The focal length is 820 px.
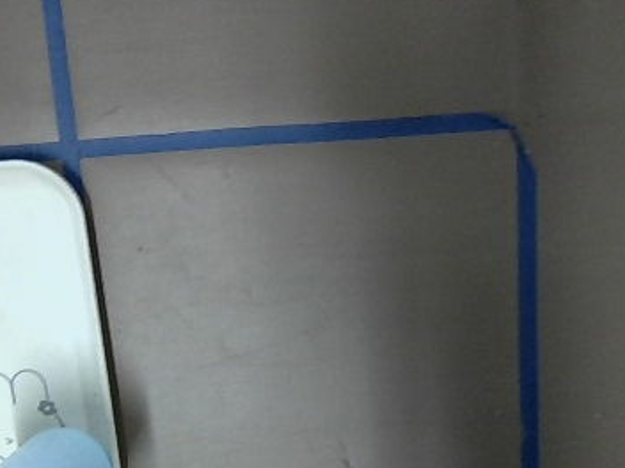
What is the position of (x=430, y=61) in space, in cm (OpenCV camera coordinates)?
(6.0, -8.9, 43.0)

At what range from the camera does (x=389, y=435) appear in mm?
473

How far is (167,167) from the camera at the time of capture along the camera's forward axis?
0.438 m

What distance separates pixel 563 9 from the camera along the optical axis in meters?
0.426

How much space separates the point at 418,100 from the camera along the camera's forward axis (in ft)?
1.423

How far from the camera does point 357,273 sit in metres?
0.453

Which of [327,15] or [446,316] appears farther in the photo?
[446,316]

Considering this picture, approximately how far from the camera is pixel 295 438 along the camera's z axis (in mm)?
473

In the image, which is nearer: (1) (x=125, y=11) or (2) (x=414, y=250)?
(1) (x=125, y=11)

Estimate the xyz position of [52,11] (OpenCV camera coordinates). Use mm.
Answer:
(-135, -116, 420)

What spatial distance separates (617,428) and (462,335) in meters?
0.102

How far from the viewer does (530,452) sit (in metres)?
0.476

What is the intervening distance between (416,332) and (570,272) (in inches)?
3.45

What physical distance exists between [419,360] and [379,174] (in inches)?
4.22

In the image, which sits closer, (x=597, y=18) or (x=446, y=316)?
(x=597, y=18)

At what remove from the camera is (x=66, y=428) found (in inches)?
18.38

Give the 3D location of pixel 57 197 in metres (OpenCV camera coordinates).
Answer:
(-0.138, -0.020, 0.437)

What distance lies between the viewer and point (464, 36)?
427mm

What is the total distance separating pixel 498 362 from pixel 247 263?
14.9 centimetres

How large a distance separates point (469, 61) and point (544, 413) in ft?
0.655

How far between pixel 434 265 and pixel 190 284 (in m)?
0.133
